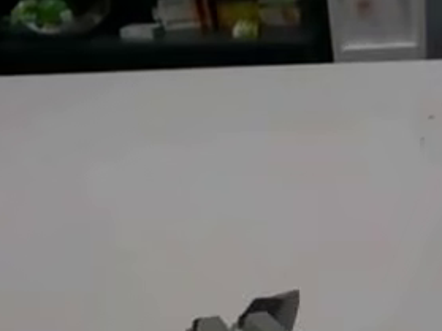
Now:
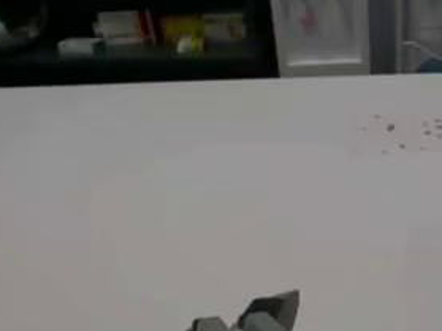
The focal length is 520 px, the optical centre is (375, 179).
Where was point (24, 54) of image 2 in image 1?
[90, 40]
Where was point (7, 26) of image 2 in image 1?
[73, 12]
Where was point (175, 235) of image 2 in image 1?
[235, 228]
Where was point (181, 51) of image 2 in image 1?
[236, 36]
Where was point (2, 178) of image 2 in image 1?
[66, 165]
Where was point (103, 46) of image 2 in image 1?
[162, 32]
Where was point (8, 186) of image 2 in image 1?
[72, 173]
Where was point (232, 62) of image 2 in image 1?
[286, 47]
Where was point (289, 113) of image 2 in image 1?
[350, 100]
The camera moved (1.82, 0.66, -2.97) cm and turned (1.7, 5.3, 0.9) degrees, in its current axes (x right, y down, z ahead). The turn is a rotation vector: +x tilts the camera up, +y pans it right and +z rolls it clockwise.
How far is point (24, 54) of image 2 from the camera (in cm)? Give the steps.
Match in image 1: (90, 40)
Lens distortion: small
Corrected for the turn = (90, 40) rotated by (-1.7, -5.3, -0.9) degrees = (24, 54)
Parallax in x = 24 - 24 = 0 px, too small to triangulate
Estimated depth: about 179.0 cm
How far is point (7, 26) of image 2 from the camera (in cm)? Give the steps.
Match in image 1: (73, 12)
Lens distortion: too large to triangulate
Estimated depth: about 176.0 cm
